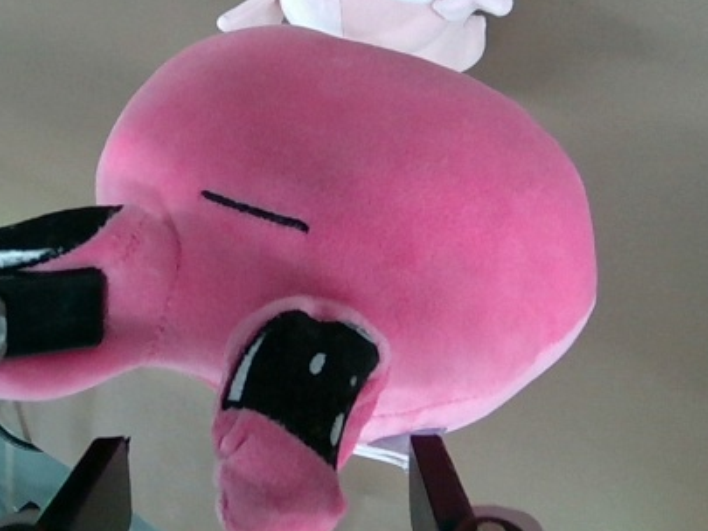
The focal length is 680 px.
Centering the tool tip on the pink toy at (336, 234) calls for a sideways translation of 1.8 centimeters to the right.
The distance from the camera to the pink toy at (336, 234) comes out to 19.8 centimeters.
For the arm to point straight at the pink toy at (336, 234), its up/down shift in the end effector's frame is 5.0 centimeters up.
